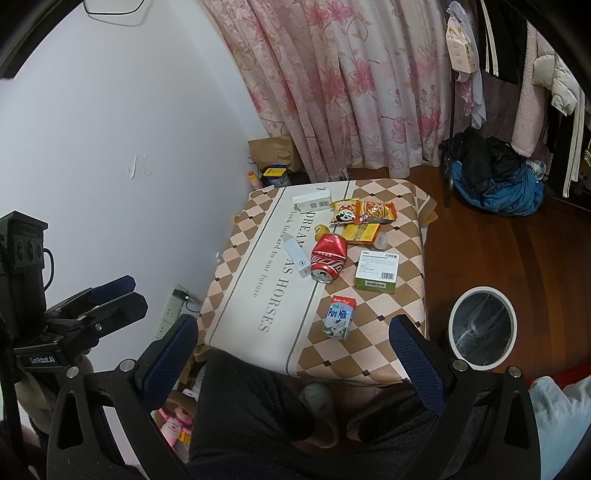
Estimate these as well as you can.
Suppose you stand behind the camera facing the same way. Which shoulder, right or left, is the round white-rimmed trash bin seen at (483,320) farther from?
Left
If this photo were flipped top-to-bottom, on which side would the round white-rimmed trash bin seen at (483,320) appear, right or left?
Right
